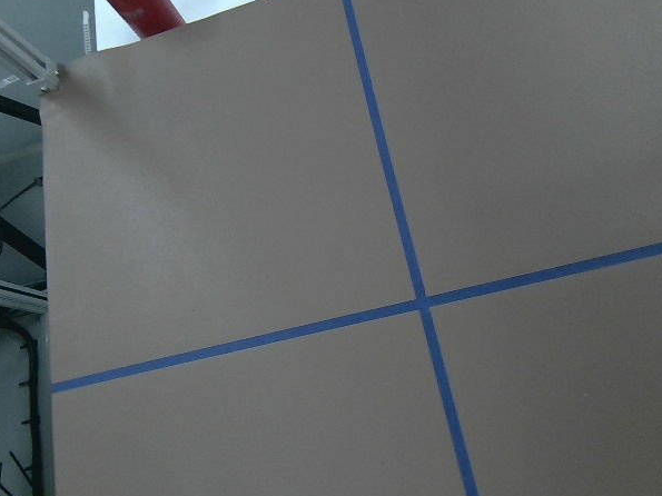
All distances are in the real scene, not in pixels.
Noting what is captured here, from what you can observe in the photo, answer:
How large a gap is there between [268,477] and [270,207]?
0.259m

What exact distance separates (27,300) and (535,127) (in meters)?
1.243

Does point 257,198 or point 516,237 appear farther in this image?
point 257,198

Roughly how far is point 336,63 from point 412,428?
38.5cm

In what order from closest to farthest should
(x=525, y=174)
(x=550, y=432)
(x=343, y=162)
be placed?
1. (x=550, y=432)
2. (x=525, y=174)
3. (x=343, y=162)

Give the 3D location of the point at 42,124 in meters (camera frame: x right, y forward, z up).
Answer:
(-0.353, 0.639, 0.152)

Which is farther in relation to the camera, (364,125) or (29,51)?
(29,51)

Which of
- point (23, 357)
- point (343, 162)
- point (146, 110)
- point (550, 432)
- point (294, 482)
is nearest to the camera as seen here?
point (550, 432)

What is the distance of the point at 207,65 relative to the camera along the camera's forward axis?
61.1 cm

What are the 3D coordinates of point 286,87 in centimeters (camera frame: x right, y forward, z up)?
(-4.9, 57.7, 17.8)

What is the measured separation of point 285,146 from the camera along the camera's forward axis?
554 mm

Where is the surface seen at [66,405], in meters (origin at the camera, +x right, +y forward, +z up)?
(-0.269, 0.524, -0.160)

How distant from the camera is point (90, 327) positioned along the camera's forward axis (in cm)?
54.3

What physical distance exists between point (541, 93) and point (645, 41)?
10.9 centimetres

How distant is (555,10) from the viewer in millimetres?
527

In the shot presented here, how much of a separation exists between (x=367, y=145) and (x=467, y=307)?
0.636 ft

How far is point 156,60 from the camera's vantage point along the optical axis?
628mm

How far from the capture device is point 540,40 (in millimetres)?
521

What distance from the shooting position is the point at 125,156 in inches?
23.49

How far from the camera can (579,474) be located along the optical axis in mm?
405

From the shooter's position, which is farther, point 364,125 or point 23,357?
point 23,357

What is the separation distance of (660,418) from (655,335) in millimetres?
66

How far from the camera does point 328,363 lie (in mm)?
476
